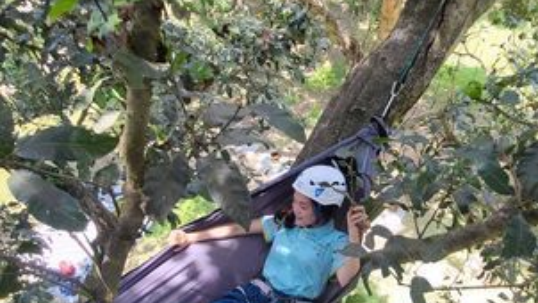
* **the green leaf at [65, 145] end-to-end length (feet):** 0.7
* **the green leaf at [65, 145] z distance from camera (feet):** 5.3
